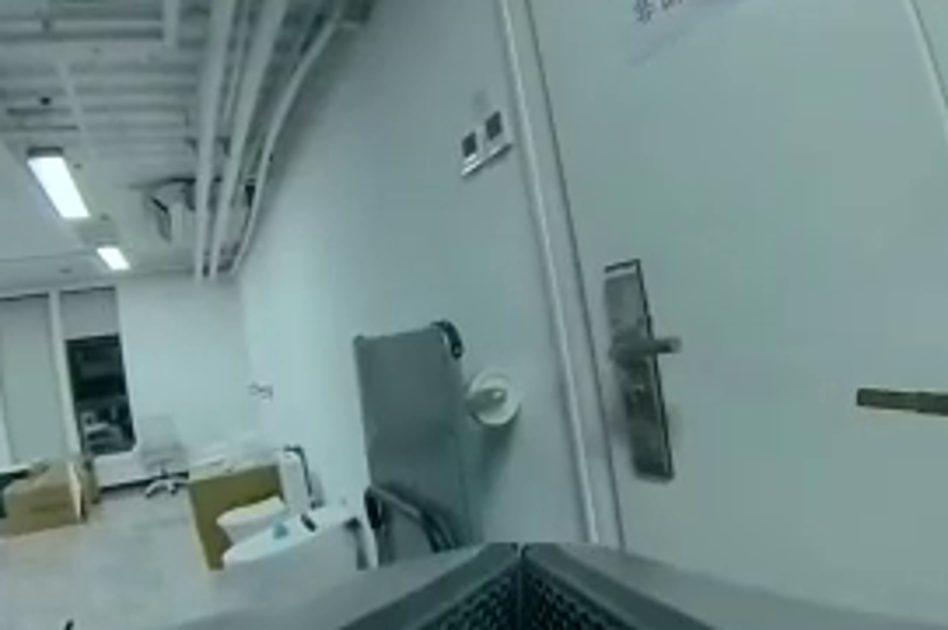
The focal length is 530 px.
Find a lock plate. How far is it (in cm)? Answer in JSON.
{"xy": [638, 372], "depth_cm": 77.2}
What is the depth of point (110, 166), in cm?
277.2
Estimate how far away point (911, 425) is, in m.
0.464
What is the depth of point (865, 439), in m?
0.506
